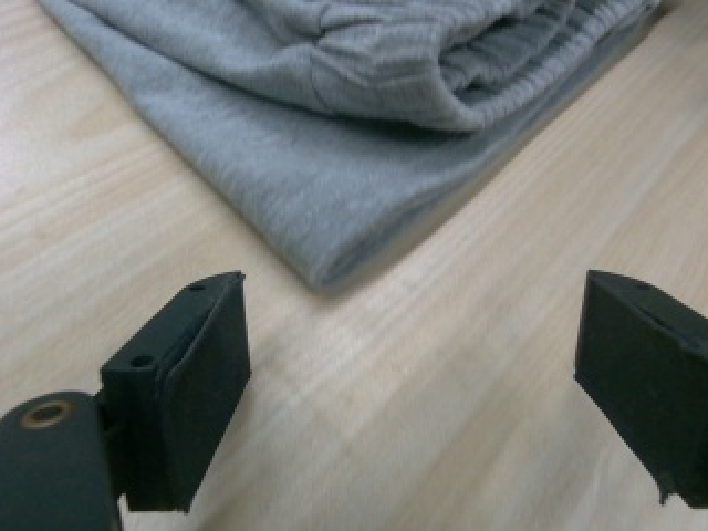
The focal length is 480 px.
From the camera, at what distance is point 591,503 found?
104mm

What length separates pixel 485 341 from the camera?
122 mm

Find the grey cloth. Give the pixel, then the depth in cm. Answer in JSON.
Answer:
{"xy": [350, 142], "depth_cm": 14.1}

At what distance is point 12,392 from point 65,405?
5.8 centimetres

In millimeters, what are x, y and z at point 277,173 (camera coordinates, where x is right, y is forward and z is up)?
(-21, 132, 25)

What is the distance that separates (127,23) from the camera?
159mm

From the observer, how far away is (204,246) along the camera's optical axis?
0.130 m

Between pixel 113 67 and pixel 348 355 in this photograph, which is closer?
pixel 348 355

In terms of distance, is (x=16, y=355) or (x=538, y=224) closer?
(x=16, y=355)

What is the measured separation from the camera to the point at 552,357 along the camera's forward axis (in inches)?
4.78

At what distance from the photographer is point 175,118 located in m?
0.147

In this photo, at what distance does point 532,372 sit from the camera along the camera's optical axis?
119 millimetres

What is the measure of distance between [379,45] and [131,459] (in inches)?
4.17

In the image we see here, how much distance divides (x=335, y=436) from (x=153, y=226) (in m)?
0.074

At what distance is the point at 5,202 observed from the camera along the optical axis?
5.20 inches

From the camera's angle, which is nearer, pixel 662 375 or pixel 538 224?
pixel 662 375

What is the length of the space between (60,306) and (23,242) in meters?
0.023

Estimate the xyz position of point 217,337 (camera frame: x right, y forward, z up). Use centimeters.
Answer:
(-2.2, 8.0, -1.2)
